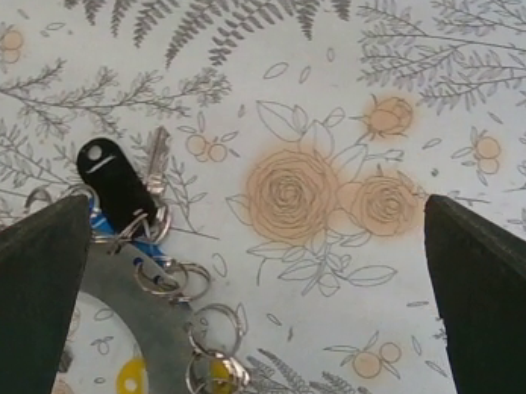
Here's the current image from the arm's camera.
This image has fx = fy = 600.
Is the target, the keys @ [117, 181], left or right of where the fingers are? left
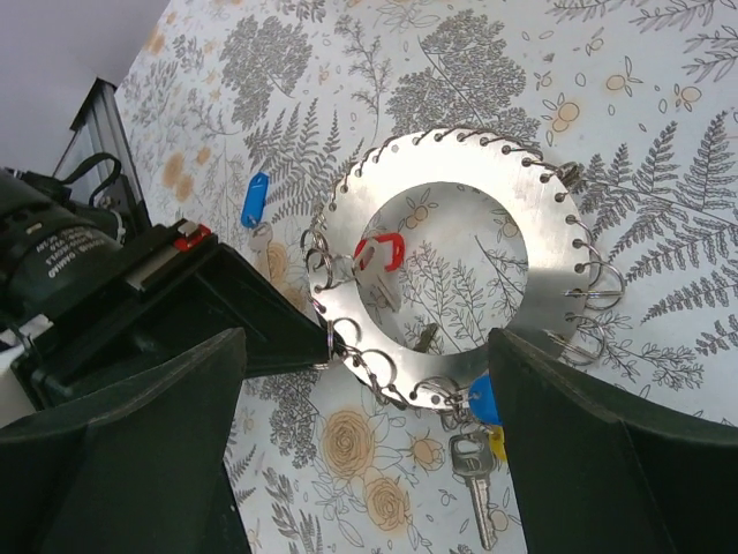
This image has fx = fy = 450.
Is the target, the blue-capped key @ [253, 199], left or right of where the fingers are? left
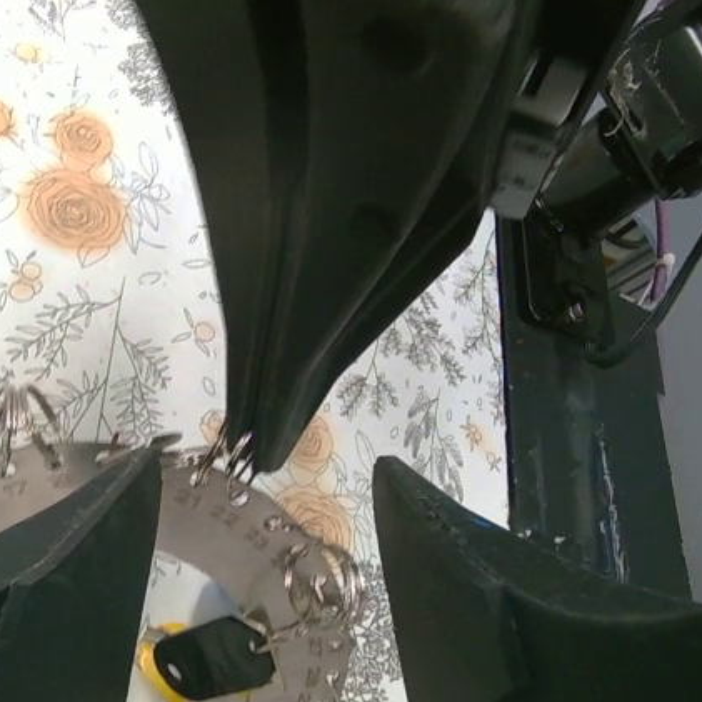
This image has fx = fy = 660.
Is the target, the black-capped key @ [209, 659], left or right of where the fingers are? left
